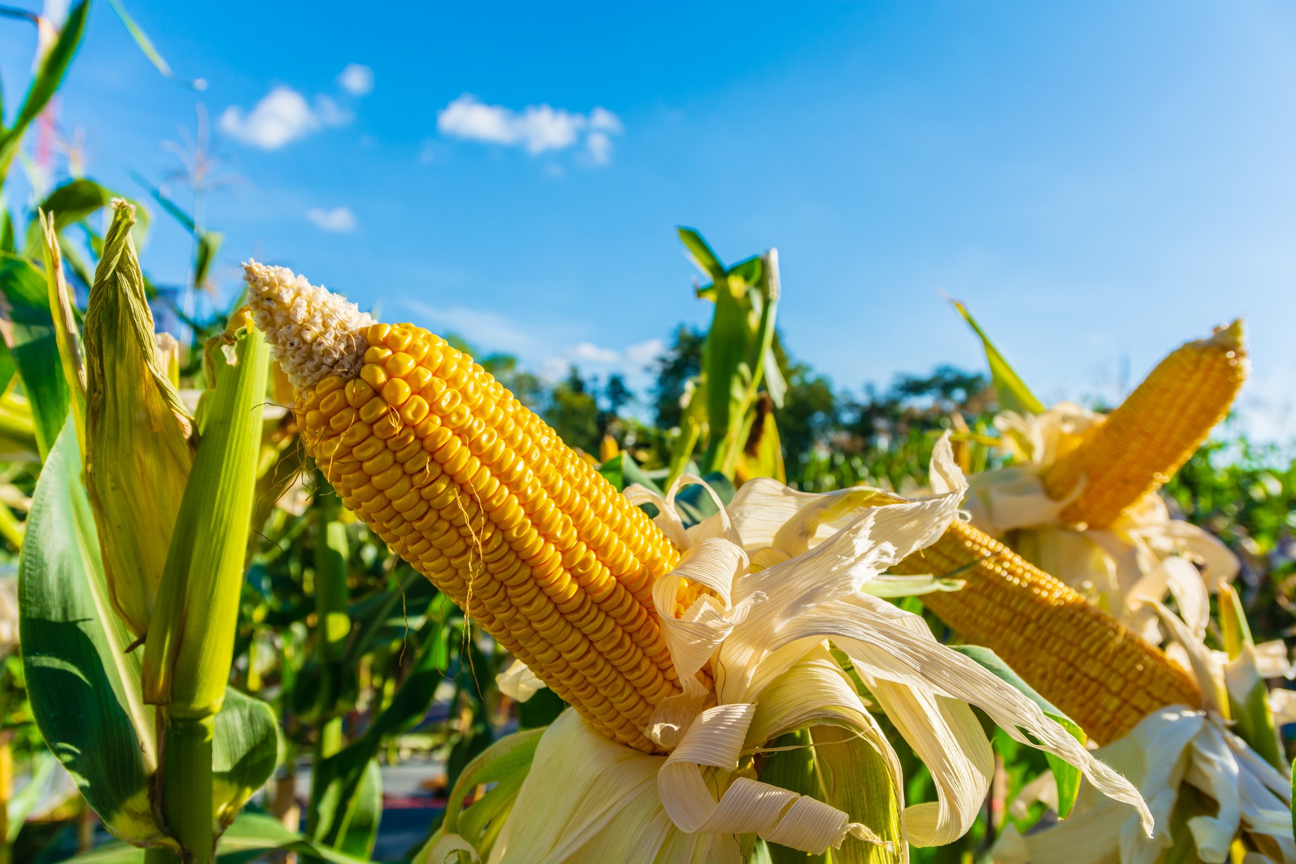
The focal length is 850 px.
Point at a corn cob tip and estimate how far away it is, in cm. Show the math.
Position in the image: (306, 324)
Edges: (244, 268), (357, 371)
Size in pixels = √((357 - 244)² + (371 - 268)²) = 153 px
True size ≈ 4.2 cm
Distance from the camera = focal length × true size / size in pixels = 850 × 4.2 / 153 = 23.3 cm
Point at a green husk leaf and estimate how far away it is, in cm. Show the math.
Position in the image: (133, 429)
Edges: (117, 208), (140, 635)
Size in pixels = √((140 - 117)² + (635 - 208)²) = 428 px
True size ≈ 14.4 cm
Distance from the camera = focal length × true size / size in pixels = 850 × 14.4 / 428 = 28.6 cm
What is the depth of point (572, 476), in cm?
27.5
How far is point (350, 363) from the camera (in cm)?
23.8
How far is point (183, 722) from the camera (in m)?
0.291
